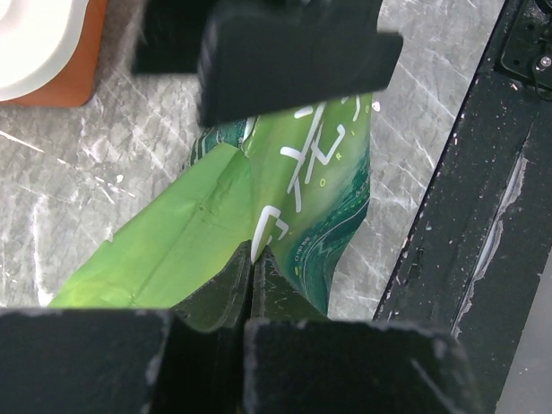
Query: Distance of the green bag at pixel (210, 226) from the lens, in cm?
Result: 17.8 cm.
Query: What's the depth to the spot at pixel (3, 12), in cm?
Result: 20.0 cm.
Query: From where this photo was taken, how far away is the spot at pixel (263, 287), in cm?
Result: 9.7 cm.
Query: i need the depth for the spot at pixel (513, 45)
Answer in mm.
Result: 334 mm.
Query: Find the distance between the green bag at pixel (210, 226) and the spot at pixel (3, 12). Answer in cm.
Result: 17.5 cm.
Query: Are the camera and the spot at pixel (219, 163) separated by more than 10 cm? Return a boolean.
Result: True
